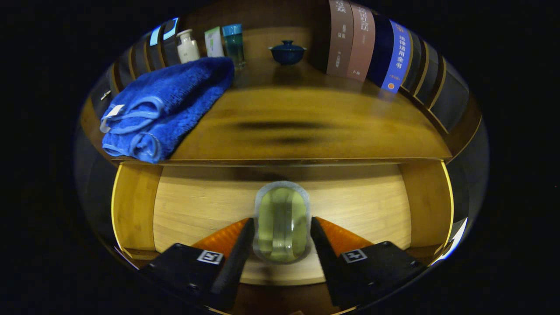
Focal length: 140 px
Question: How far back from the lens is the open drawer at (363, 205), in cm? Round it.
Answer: 19 cm

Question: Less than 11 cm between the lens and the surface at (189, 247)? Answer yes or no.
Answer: yes

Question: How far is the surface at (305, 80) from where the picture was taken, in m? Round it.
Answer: 0.17 m

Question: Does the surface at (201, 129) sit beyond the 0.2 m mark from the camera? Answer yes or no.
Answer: no

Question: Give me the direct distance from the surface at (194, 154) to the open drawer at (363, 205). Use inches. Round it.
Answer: 9 in

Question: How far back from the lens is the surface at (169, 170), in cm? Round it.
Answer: 23 cm

